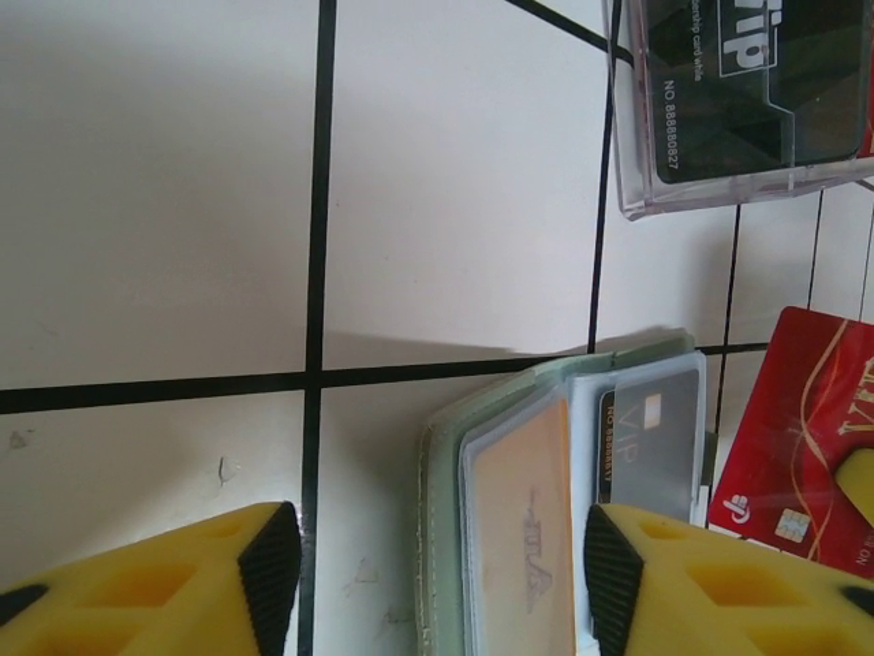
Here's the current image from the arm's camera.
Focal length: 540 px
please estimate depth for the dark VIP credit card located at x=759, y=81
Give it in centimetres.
15.9
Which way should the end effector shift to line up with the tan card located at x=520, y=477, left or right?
right
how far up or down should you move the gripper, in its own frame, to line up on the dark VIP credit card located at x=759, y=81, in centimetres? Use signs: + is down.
-6.8
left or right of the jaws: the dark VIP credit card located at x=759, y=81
right
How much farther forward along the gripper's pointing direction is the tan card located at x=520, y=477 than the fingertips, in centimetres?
3.8
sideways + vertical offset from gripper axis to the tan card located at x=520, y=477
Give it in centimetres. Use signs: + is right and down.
[2.0, 2.2]
